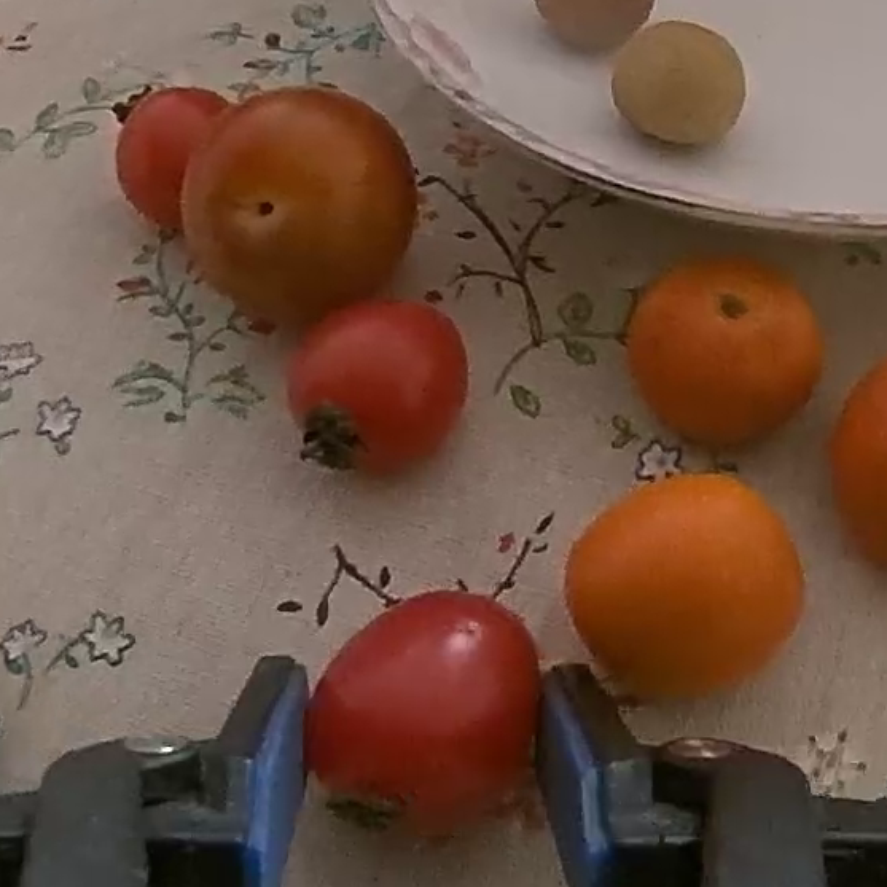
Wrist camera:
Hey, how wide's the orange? I'd put it at 3.3 centimeters.
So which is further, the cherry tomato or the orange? Farther: the orange
